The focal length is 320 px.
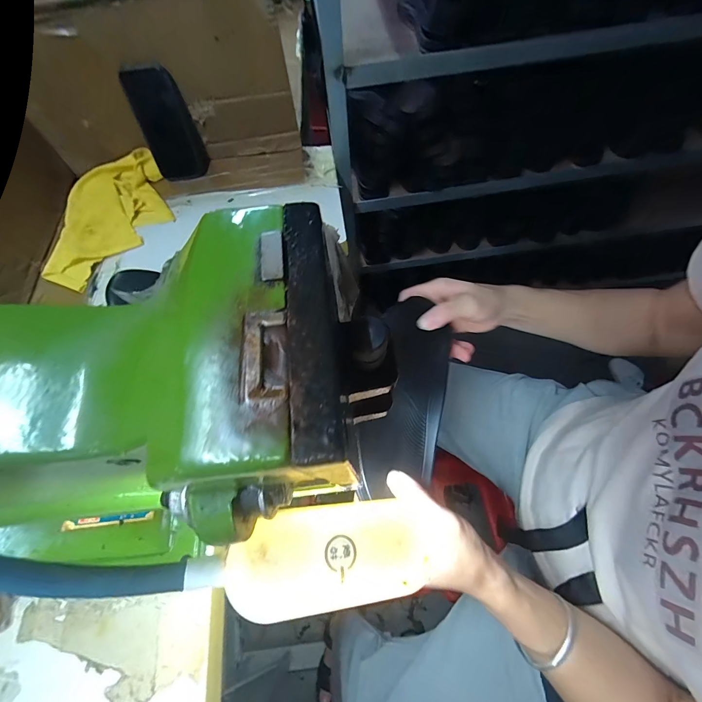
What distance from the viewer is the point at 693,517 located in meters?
0.205

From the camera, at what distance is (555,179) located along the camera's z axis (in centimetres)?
71.2

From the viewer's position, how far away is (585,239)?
914 millimetres

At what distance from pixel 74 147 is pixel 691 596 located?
41.15 inches

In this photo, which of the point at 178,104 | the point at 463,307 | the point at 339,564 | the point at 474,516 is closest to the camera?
the point at 339,564

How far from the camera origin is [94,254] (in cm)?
57.3

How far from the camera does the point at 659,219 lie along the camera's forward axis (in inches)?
34.57

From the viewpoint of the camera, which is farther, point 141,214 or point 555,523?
point 141,214

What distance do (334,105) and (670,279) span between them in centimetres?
123.0

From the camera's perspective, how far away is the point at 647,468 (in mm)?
253

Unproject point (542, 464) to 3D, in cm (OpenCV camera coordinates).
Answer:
(25.1, 14.8, 42.1)

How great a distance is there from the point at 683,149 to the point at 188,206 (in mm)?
1067

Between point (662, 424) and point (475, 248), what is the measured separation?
0.772m

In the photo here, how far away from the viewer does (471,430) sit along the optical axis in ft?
1.709

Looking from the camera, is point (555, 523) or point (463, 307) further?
point (555, 523)

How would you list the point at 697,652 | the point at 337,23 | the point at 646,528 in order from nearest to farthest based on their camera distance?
1. the point at 697,652
2. the point at 646,528
3. the point at 337,23

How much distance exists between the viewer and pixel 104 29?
528 mm

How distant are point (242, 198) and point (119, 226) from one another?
23.5 centimetres

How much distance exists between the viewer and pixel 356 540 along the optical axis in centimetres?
11.8

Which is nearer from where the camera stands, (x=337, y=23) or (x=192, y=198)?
(x=337, y=23)

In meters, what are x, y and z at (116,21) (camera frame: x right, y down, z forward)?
(-0.380, -0.534, 0.520)

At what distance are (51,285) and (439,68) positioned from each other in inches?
29.78

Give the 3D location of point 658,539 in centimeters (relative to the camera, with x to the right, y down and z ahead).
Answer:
(21.2, 13.0, 22.1)
